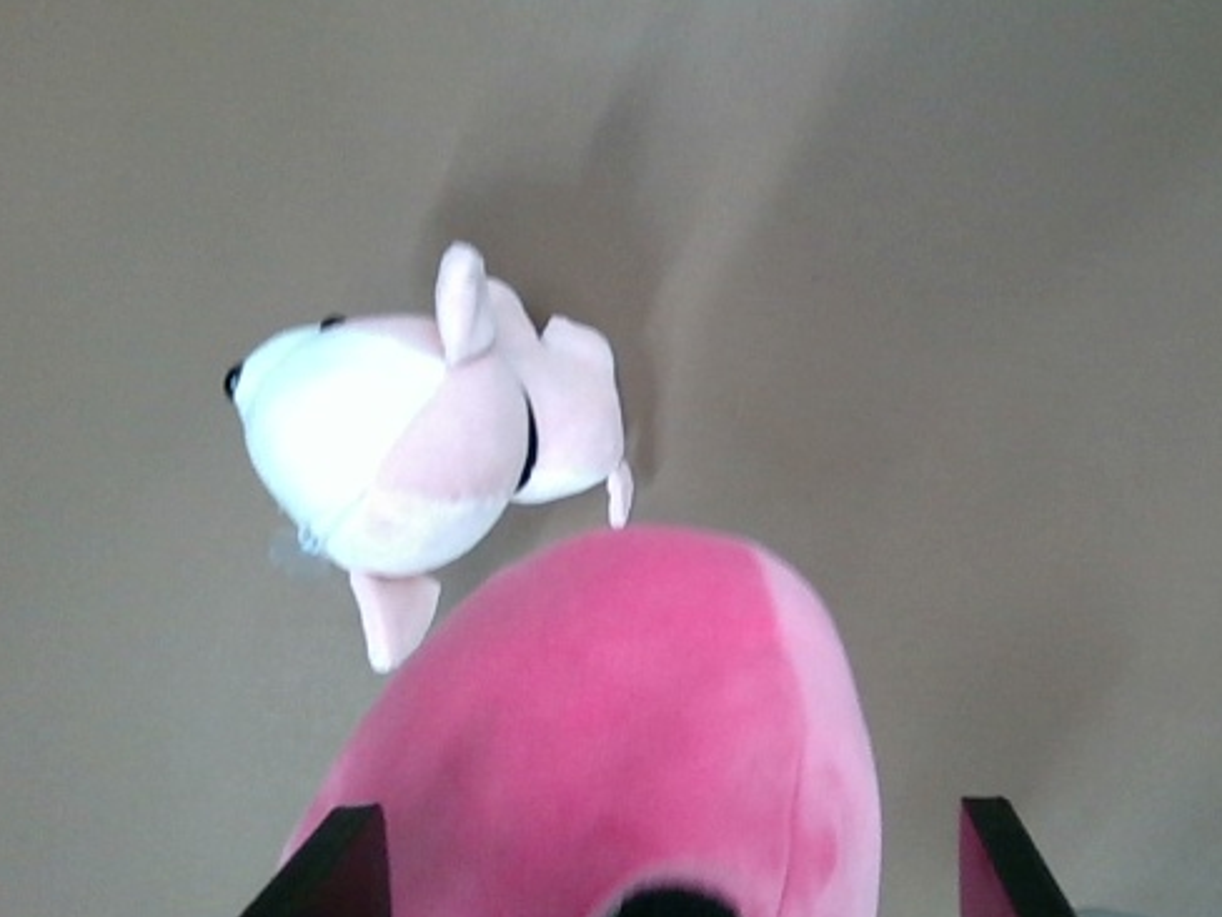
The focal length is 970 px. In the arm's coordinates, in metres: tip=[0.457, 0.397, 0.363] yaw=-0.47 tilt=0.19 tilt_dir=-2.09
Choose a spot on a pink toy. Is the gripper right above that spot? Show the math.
Pink toy: pixel (617, 770)
Where the gripper would land: (682, 715)
Gap right in the image ≈ -0.012 m
Gap up in the image ≈ -0.006 m
Image right, in the arm's axes = (cos(yaw), sin(yaw)) = (cos(-0.47), sin(-0.47)) = (0.892, -0.453)
Image up, in the arm's axes = (-sin(yaw), cos(yaw)) = (0.453, 0.892)
Move = gap right × image right + gap up × image up = -0.012 × (0.892, -0.453) + (-0.006) × (0.453, 0.892) = (-0.013, 0.000) m
Goal = tip + move = (0.457, 0.397) + (-0.013, 0.000) = (0.444, 0.397) m
Length of the move = √((-0.013)² + 0.000²) = 0.013 m
Lined up (within 0.02 m)? 0.013 < 0.02, so yes
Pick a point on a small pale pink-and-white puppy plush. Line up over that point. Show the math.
Small pale pink-and-white puppy plush: pixel (394, 432)
Where the gripper would land: (682, 715)
Gap right in the image ≈ -0.113 m
Gap up in the image ≈ 0.013 m
Image right, in the arm's axes = (cos(yaw), sin(yaw)) = (cos(-0.47), sin(-0.47)) = (0.892, -0.453)
Image up, in the arm's axes = (-sin(yaw), cos(yaw)) = (0.453, 0.892)
Move = gap right × image right + gap up × image up = -0.113 × (0.892, -0.453) + 0.013 × (0.453, 0.892) = (-0.095, 0.063) m
Goal = tip + move = (0.457, 0.397) + (-0.095, 0.063) = (0.362, 0.460) m
Length of the move = √((-0.095)² + 0.063²) = 0.114 m
Lined up to begin with (within 0.02 m)? 0.114 ≥ 0.02, so no
